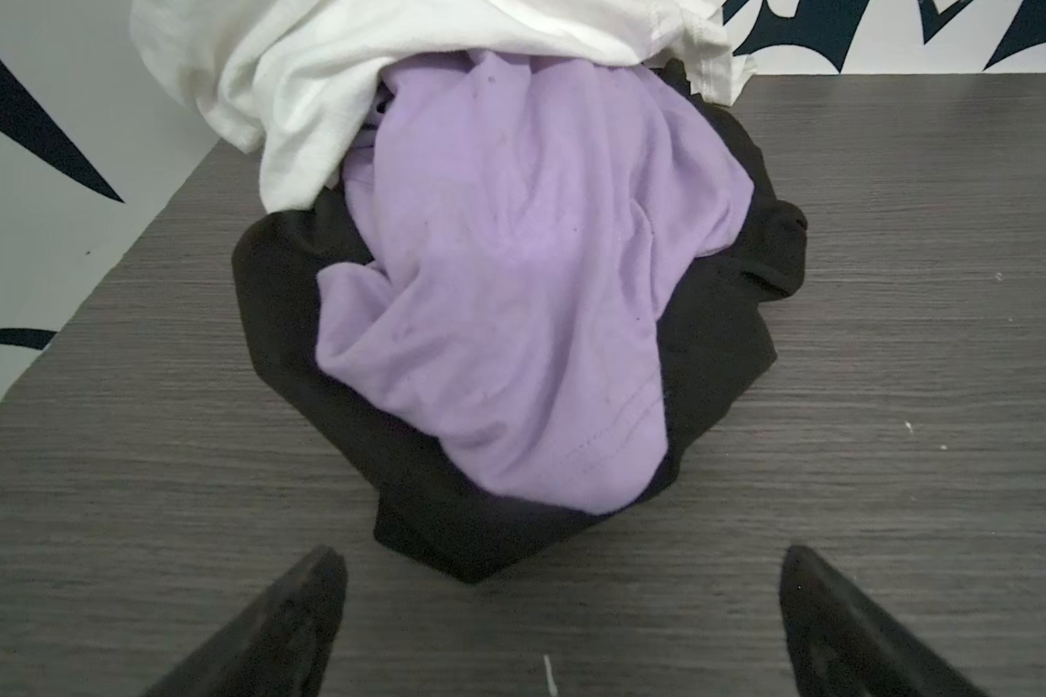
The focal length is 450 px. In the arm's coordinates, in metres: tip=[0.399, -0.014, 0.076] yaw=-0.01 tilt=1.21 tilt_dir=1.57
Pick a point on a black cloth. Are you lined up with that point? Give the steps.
Black cloth: pixel (717, 324)
Spot straight below the gripper: (555, 640)
Offset right in the image ≈ 0.067 m
Offset up in the image ≈ 0.094 m
Image right, in the arm's axes = (cos(yaw), sin(yaw)) = (cos(-0.01), sin(-0.01)) = (1.000, -0.010)
Image up, in the arm's axes = (-sin(yaw), cos(yaw)) = (0.010, 1.000)
Move = offset right × image right + offset up × image up = 0.067 × (1.000, -0.010) + 0.094 × (0.010, 1.000) = (0.068, 0.093) m
Goal = tip + move = (0.399, -0.014) + (0.068, 0.093) = (0.467, 0.079) m
Length of the move = √(0.068² + 0.093²) = 0.115 m
Lined up (within 0.02 m)? 0.115 ≥ 0.02, so no
